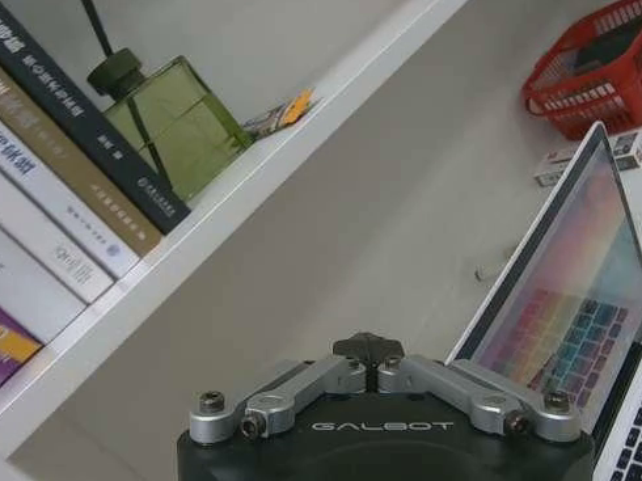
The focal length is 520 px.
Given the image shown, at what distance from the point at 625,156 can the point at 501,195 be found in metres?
0.180

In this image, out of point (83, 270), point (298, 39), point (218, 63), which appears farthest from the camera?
point (298, 39)

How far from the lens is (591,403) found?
394mm

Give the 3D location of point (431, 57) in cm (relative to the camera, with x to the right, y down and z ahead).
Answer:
(15.7, -26.1, 71.9)

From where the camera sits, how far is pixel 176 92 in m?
0.406

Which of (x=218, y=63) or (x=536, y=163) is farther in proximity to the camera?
(x=536, y=163)

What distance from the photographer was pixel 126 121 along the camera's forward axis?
1.288ft

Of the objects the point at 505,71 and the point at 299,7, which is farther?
the point at 505,71

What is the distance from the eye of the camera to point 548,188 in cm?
75.3

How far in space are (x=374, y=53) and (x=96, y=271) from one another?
0.824 ft

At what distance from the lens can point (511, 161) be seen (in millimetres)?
796

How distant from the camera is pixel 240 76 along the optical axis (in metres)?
0.571

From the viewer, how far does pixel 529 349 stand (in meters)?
0.325

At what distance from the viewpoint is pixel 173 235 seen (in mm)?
325

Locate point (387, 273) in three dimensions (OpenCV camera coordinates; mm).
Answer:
(85, 42, 660)

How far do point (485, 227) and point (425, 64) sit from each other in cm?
25.1

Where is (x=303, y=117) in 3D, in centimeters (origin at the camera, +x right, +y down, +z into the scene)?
(-1.2, -8.8, 36.6)

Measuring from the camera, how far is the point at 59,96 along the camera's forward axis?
0.310 metres

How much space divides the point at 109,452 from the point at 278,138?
0.340m

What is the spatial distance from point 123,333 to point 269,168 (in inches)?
4.96

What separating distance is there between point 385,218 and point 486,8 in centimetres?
39.6

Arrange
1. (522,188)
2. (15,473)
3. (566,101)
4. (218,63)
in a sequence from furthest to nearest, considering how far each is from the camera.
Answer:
(522,188)
(566,101)
(218,63)
(15,473)

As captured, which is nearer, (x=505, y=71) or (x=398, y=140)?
(x=398, y=140)
